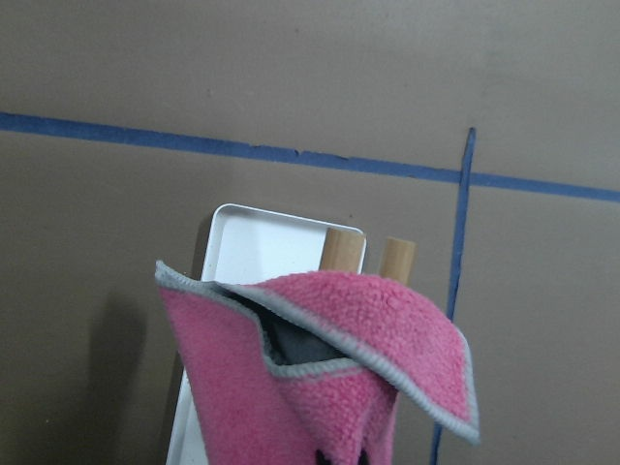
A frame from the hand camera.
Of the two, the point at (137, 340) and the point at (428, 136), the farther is the point at (428, 136).
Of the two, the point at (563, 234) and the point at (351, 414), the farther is the point at (563, 234).
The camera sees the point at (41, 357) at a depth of 26.6 centimeters.
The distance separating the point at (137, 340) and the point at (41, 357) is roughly 5.4 centimeters.
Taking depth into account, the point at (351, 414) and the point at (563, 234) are 33.4 centimeters apart.
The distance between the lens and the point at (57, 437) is 27.2 centimeters.
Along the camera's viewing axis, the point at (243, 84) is 28.9 centimeters out.
